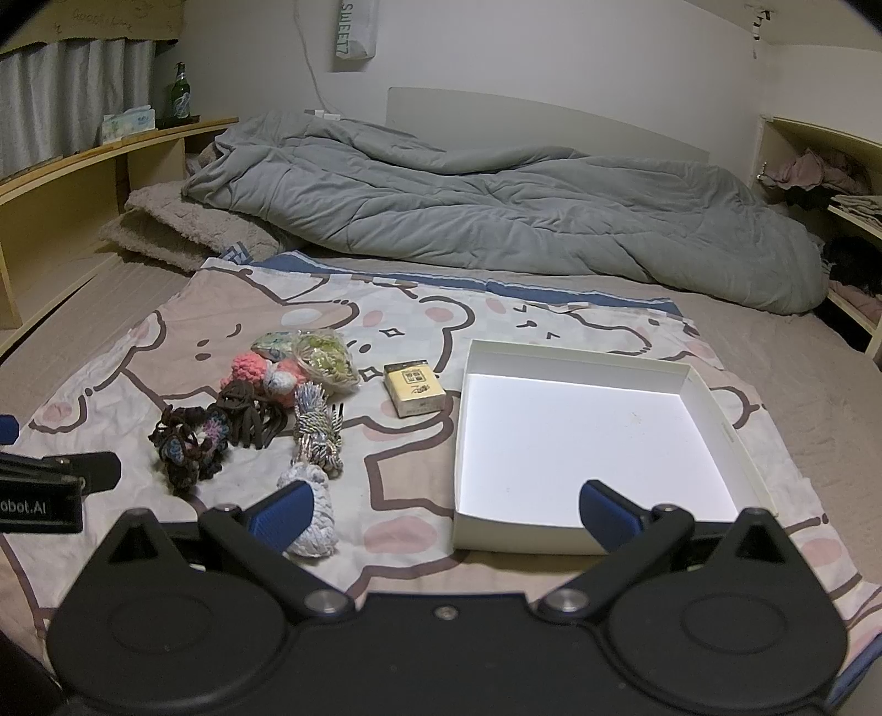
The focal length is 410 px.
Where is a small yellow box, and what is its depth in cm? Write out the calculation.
Location: (414, 389)
Endpoints: (389, 392), (439, 383)
Size in the image = √((439 − 389)² + (392 − 383)²) = 51 px
Physical size ≈ 5.8 cm
Distance = focal length × physical size / size in the image = 410 × 5.8 / 51 = 46.6 cm
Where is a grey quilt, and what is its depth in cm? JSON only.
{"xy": [353, 187], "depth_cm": 86.2}
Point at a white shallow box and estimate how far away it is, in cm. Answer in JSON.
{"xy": [549, 421], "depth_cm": 46.2}
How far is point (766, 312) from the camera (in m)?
0.862
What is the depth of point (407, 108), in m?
1.130
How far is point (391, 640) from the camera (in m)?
0.048
